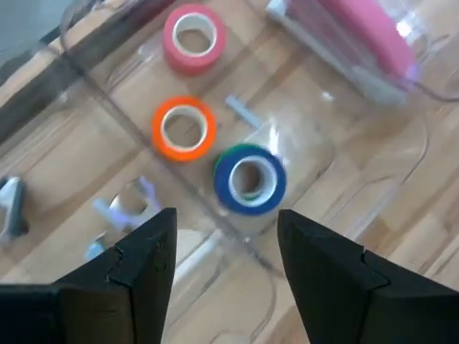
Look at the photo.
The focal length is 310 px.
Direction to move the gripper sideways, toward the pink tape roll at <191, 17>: left.
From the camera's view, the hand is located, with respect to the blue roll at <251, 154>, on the left.
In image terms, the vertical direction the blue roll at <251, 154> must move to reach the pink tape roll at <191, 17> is up.
